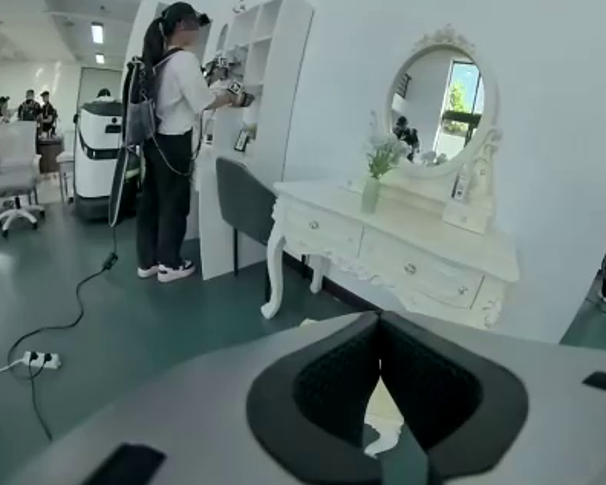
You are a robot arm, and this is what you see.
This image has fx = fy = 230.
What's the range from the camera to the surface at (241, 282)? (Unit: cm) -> 162.9 cm
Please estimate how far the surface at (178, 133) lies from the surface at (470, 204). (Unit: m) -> 1.531 m
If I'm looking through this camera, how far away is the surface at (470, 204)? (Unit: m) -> 0.773 m
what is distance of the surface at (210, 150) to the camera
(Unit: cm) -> 195.4 cm
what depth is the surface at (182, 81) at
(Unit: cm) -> 103.2 cm
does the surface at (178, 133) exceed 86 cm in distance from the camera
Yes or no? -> yes
